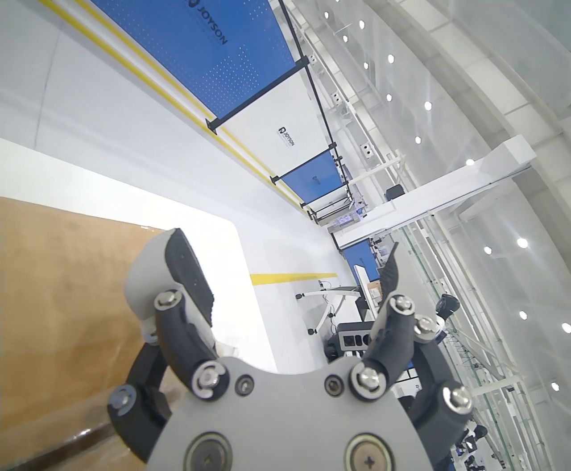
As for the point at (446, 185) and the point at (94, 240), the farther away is the point at (446, 185).
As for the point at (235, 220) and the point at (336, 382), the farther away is the point at (235, 220).
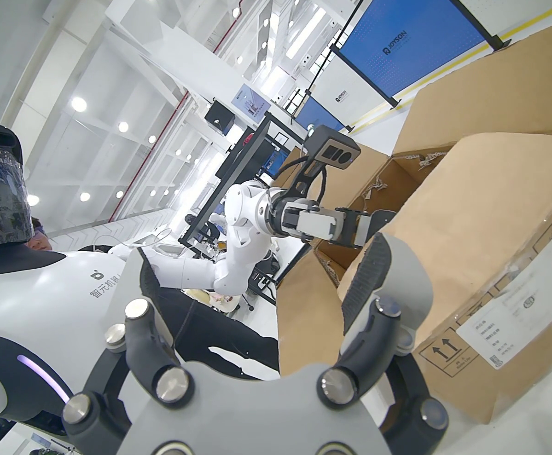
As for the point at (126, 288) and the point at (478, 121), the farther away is the point at (478, 121).
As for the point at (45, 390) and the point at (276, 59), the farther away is the point at (276, 59).
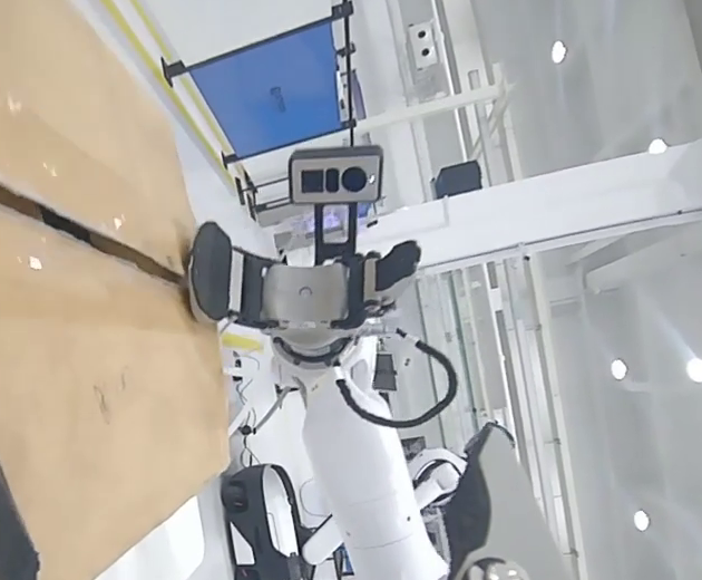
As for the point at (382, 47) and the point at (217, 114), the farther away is the point at (382, 47).
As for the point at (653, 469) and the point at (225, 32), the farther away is the point at (653, 469).
